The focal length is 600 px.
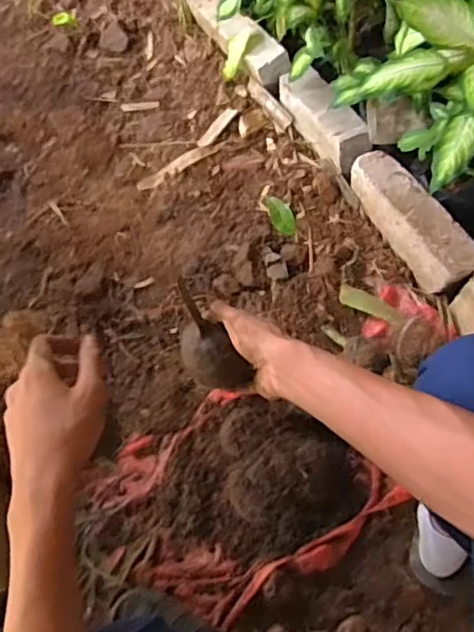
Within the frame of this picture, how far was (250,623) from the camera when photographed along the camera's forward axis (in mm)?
859

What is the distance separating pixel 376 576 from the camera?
0.840 meters

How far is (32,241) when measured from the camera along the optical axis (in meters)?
1.223

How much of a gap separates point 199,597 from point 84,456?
20.12 inches

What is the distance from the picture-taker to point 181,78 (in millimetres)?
1399

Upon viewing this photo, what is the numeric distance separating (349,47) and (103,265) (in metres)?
0.653

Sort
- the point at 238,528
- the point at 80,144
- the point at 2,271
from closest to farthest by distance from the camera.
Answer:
the point at 238,528, the point at 2,271, the point at 80,144

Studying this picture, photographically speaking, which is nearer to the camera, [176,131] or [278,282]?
[278,282]

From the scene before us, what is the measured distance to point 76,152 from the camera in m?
1.343

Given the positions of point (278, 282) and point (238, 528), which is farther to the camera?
point (278, 282)

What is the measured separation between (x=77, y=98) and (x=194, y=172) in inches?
15.64

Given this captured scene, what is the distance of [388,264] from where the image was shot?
1079 millimetres

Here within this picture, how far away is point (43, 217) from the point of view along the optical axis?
1248 millimetres

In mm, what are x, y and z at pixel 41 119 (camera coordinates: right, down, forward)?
(-462, -477, 1399)

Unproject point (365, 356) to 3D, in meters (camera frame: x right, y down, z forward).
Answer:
(0.204, 0.057, 0.948)

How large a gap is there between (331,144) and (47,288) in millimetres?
612

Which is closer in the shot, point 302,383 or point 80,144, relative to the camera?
point 302,383

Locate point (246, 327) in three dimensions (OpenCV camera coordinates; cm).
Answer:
(1.0, 0.6, 58.2)

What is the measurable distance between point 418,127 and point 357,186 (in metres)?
0.151

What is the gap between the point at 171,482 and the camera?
94.6 cm

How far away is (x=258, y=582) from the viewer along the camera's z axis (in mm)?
853

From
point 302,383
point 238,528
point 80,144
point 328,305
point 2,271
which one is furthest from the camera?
point 80,144

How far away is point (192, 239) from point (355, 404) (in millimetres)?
774
